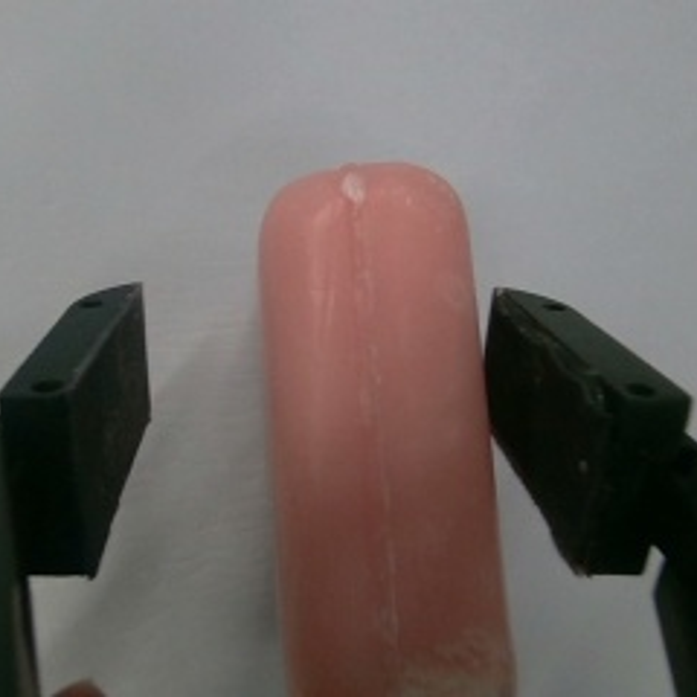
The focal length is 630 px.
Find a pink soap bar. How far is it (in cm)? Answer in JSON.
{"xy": [393, 605], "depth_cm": 7.7}
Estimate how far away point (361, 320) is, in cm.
8.3
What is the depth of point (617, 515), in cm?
7.4
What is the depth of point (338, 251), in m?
0.09
